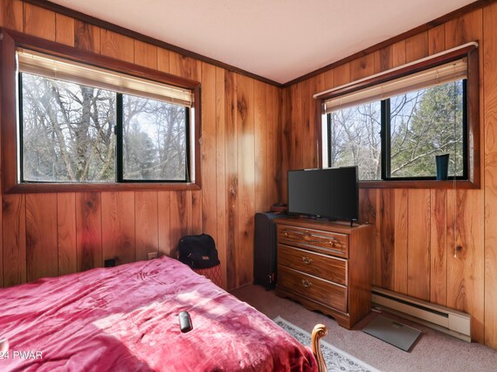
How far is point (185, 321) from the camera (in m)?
1.078
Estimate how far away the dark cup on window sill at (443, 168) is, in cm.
204.1
